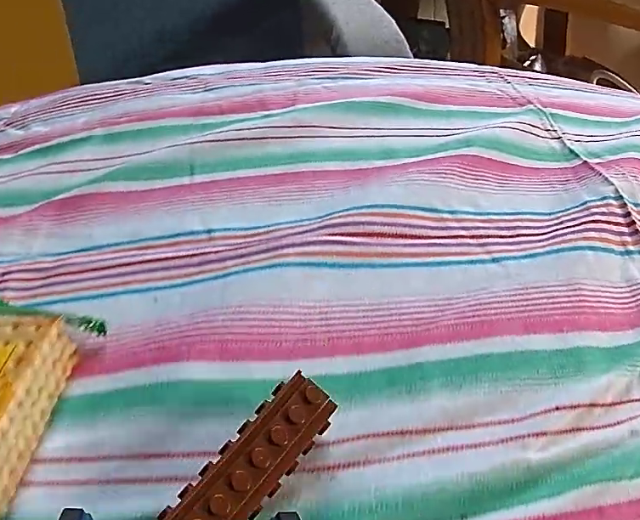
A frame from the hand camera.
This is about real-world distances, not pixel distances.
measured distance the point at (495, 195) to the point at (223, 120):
14.5 cm
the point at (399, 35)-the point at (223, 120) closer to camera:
the point at (223, 120)
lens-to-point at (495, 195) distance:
23.0 cm
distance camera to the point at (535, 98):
31.6 cm
